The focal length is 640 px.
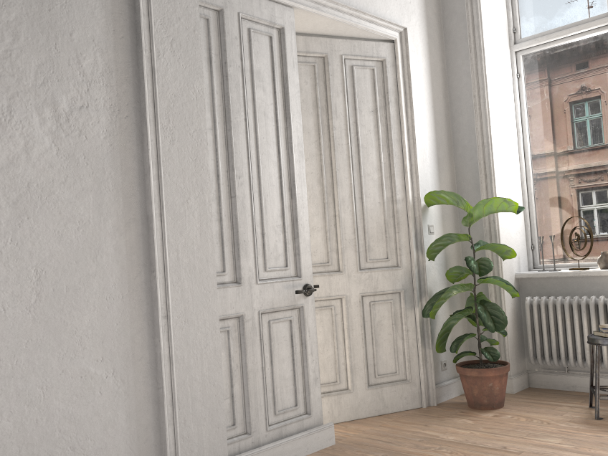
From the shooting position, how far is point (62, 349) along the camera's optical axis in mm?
2852

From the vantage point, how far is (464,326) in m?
5.29

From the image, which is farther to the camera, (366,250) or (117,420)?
(366,250)

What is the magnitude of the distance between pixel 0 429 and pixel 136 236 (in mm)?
1040

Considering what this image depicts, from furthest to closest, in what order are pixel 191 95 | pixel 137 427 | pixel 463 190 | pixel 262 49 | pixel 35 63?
pixel 463 190 → pixel 262 49 → pixel 191 95 → pixel 137 427 → pixel 35 63

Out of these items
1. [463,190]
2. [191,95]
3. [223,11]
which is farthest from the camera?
[463,190]

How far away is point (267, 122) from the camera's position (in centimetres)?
393

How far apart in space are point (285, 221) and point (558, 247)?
2611mm

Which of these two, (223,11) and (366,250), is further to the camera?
(366,250)

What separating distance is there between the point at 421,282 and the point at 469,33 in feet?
6.91

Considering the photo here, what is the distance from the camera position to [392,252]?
480 centimetres

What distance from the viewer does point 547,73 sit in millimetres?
5319

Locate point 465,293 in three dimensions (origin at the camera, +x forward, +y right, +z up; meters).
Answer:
(5.31, 1.36, -0.55)

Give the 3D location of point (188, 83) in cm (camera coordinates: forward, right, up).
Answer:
(348, -63, 79)

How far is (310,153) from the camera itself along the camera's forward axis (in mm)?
4605

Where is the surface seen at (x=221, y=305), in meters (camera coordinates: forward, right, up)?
(3.53, -0.45, -0.43)

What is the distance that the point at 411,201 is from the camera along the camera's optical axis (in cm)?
488

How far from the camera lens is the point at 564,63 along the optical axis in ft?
17.1

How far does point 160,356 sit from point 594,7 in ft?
14.1

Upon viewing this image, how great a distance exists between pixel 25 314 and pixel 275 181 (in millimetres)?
1698

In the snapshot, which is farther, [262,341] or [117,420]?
[262,341]

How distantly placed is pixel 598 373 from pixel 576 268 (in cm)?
104

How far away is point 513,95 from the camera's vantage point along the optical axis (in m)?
5.47
